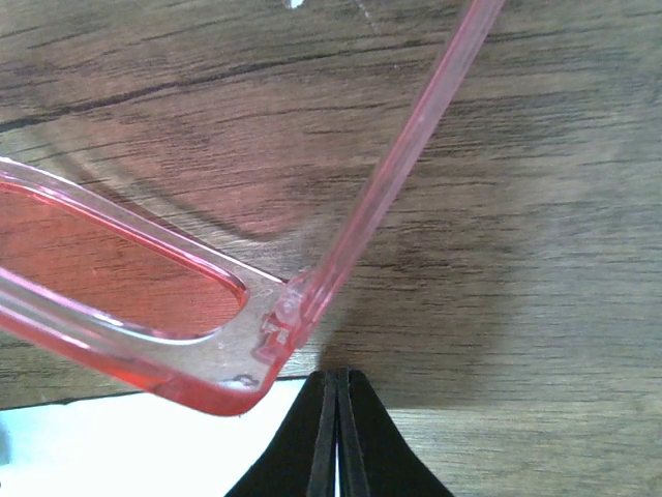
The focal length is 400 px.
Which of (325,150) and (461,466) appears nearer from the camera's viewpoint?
(325,150)

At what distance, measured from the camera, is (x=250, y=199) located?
0.08 meters

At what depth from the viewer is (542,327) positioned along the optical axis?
0.272ft

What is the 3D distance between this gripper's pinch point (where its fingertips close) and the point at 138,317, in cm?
5.2

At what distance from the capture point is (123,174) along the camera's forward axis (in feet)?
0.28

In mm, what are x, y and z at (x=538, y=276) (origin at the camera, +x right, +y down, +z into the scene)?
(41, 6, 79)

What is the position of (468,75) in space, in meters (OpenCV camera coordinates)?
(0.024, -0.030, 0.068)

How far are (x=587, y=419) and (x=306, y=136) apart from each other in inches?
3.42

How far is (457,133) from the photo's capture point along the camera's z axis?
72 mm

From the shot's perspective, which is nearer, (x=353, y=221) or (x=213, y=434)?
(x=353, y=221)

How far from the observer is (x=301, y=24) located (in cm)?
7.0

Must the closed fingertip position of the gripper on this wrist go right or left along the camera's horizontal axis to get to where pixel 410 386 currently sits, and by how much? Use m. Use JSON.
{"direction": "right", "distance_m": 0.017}

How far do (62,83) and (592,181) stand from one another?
0.10 meters

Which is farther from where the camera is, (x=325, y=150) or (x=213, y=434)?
(x=213, y=434)

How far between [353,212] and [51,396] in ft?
0.34

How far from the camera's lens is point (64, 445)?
121mm

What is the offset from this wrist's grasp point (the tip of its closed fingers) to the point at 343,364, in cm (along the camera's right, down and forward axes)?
(0.2, -0.7, -0.1)

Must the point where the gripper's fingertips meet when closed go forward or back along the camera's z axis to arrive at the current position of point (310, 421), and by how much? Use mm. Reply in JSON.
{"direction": "back", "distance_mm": 27}

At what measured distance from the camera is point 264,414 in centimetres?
10.3

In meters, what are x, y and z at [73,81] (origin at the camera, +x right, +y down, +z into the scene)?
(-0.051, -0.033, 0.079)

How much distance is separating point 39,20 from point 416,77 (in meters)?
0.07

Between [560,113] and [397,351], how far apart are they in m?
0.06

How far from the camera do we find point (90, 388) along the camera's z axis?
0.11m

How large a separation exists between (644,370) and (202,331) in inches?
3.83

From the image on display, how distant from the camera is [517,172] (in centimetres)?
7.3
